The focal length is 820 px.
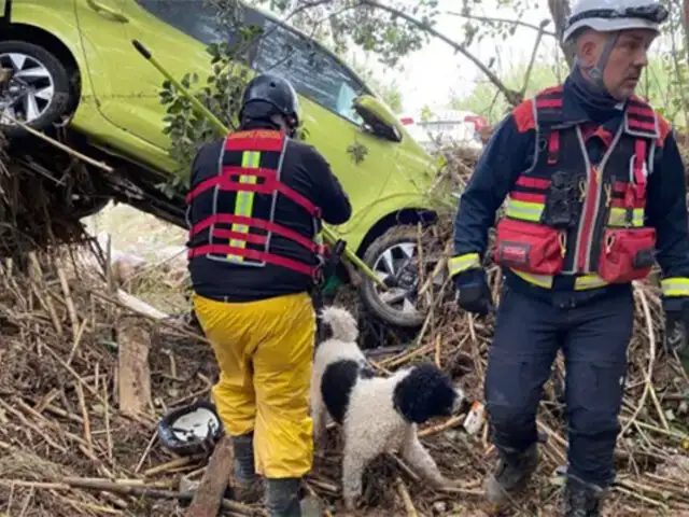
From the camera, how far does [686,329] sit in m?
3.36

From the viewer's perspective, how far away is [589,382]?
3256mm

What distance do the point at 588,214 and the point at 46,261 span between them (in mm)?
4453

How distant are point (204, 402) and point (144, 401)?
47 centimetres

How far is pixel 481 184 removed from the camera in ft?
11.1

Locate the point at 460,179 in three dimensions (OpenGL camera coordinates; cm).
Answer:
(88, 60, -618)

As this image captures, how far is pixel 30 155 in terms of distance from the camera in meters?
5.85

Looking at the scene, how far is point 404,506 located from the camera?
13.1ft

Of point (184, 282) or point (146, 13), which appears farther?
point (184, 282)

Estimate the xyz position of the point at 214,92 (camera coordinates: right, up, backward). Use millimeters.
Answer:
(-850, 1090, -5348)

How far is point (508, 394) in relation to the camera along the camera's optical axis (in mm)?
3396

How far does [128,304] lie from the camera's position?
664cm

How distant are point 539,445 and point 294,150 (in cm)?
198

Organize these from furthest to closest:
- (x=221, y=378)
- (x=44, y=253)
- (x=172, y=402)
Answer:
(x=44, y=253) > (x=172, y=402) > (x=221, y=378)

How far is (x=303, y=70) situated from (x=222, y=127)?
68.8 inches

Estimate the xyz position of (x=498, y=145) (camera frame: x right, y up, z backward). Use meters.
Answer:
(0.63, 0.46, -3.30)

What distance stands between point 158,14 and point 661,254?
13.7ft

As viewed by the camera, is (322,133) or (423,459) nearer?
(423,459)

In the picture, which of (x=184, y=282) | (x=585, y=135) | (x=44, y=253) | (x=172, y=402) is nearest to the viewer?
(x=585, y=135)

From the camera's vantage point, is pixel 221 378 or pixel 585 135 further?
pixel 221 378

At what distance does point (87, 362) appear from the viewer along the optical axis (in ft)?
17.5

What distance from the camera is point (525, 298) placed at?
3.40m

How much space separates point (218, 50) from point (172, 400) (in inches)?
88.3
